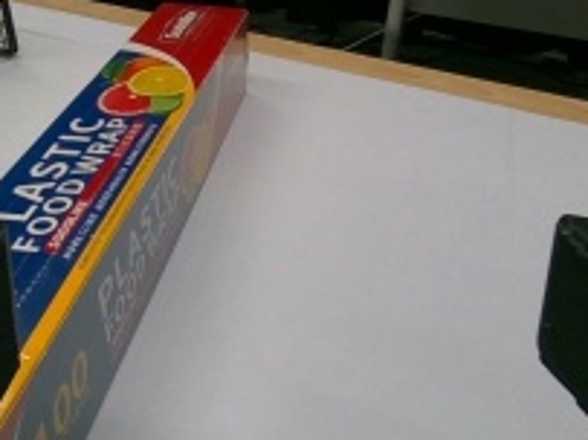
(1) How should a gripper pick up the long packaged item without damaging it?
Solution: Grip it gently across its narrow width near the middle, so the carton isn't crushed.
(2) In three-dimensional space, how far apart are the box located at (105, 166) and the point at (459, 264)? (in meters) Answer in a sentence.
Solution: The box located at (105, 166) and the point at (459, 264) sit about 0.160 meters from each other.
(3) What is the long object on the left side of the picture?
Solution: A box of plastic food wrap
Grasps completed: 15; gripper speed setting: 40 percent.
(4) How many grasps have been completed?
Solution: 15 grasps have been completed.
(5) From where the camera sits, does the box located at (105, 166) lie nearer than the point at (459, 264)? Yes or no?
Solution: yes
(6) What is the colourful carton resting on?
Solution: The carton is resting on a white tabletop surface.
